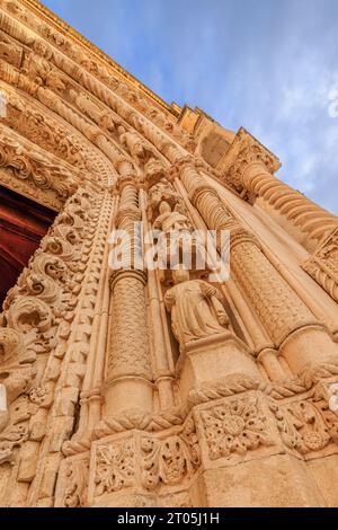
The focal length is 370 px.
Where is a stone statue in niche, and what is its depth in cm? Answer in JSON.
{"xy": [194, 309], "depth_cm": 226.6}
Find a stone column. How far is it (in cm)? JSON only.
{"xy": [129, 320], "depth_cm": 254.5}
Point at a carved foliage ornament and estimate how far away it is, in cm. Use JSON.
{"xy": [236, 427], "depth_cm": 158.3}
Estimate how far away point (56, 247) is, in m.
3.627
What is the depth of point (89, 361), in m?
2.376
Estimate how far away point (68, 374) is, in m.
2.257
